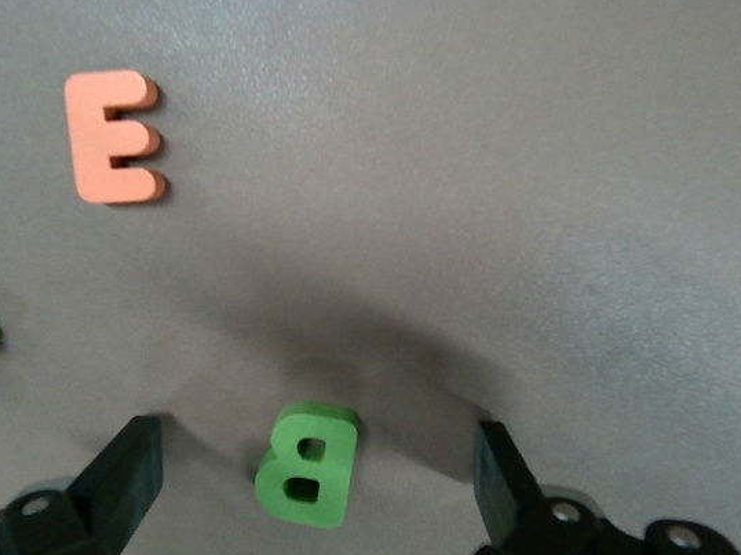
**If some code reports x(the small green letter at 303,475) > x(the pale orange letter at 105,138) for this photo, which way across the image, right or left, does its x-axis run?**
right

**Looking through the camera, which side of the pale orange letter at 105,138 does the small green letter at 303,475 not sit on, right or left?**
left

